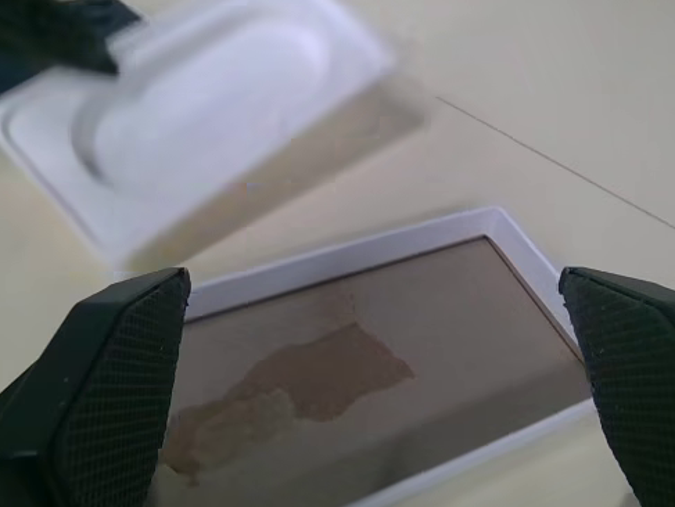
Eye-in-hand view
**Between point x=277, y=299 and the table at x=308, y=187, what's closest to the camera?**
Point x=277, y=299.

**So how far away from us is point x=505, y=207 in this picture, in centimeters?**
24.3 centimeters.

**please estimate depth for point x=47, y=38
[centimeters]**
19.3 centimeters.

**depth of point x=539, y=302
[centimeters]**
21.4 centimeters.

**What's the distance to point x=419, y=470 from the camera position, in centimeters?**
16.5 centimeters.

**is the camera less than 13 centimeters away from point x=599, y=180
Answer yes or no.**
No.

